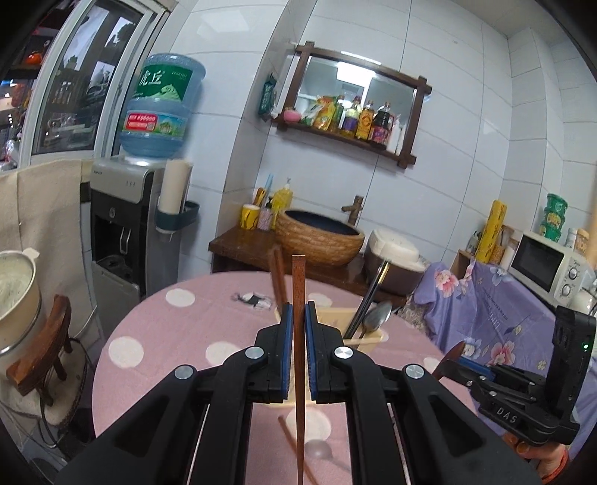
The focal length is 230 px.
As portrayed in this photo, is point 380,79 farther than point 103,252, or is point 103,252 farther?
point 380,79

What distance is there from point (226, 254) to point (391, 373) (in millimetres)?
816

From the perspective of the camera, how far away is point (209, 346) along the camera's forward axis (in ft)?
1.225

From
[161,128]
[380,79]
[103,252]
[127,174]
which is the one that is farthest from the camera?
[380,79]

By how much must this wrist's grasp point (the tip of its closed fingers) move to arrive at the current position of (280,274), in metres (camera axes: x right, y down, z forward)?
(-0.023, -0.006, 0.145)

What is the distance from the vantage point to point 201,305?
474 mm

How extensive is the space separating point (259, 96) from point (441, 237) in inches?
48.11

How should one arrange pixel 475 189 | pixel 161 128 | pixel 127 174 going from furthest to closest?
1. pixel 475 189
2. pixel 161 128
3. pixel 127 174

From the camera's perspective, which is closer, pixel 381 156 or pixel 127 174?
pixel 127 174

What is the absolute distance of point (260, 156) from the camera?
43.91 inches

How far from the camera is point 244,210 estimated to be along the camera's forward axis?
106.6cm

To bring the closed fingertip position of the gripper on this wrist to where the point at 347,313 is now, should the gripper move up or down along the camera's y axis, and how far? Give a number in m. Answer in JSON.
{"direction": "down", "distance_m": 0.061}

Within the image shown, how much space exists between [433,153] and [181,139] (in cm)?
123.7

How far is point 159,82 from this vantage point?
0.479 metres

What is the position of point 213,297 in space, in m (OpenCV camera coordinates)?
(-0.206, 0.114, 0.516)

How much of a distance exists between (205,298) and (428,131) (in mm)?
1315

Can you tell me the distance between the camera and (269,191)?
1.185 meters

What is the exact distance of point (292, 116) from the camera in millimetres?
981

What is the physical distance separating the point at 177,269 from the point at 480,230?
5.708 feet

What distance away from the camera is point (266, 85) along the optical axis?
30.39 inches

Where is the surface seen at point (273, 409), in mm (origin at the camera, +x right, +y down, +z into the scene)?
(-39, 243, 288)

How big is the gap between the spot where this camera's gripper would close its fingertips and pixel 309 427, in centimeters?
27.0

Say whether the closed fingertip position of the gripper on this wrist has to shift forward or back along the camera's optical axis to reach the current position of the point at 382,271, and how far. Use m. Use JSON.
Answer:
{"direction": "forward", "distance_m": 0.212}

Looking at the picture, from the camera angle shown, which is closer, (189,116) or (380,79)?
(189,116)

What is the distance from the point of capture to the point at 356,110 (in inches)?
37.82

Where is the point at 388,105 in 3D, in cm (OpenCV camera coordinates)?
(44.1, -71.7, 90.8)

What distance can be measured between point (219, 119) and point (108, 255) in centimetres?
72.7
